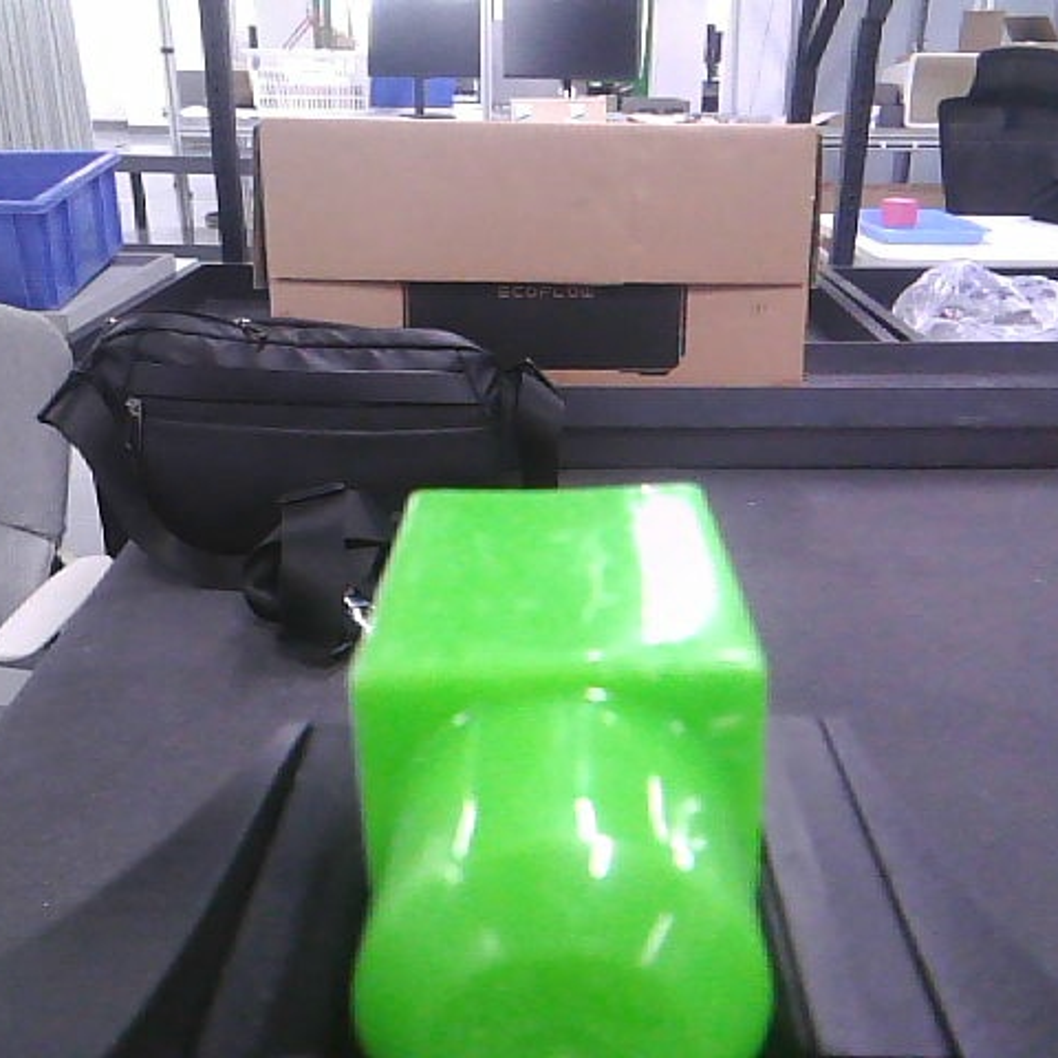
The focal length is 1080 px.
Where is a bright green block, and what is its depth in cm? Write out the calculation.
Location: (558, 677)
Opposite edges: (359, 776), (760, 770)
Apparent size = √((760 − 359)² + (776 − 770)²) = 401 px
Physical size ≈ 3.1 cm
Depth = focal length × physical size ÷ apparent size = 1080 × 3.1 ÷ 401 = 8.3 cm
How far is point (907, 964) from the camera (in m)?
0.074
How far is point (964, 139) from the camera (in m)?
2.888
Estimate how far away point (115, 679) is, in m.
0.641
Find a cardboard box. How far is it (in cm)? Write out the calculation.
Location: (642, 252)
Opposite edges: (268, 248), (807, 256)
Apparent size = √((807 − 268)² + (256 − 248)²) = 539 px
Physical size ≈ 44.4 cm
Depth = focal length × physical size ÷ apparent size = 1080 × 44.4 ÷ 539 = 89.0 cm
